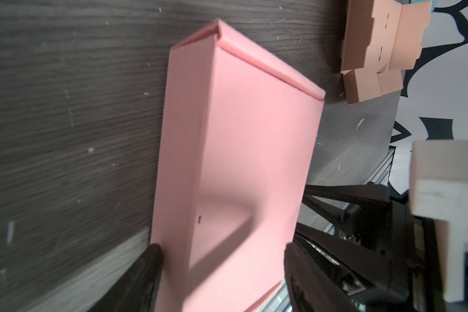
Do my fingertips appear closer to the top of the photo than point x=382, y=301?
yes
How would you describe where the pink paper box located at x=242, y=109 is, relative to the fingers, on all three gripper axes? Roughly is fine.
1cm right, then 7cm up, then 2cm forward
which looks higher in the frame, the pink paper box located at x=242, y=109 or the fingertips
the pink paper box located at x=242, y=109
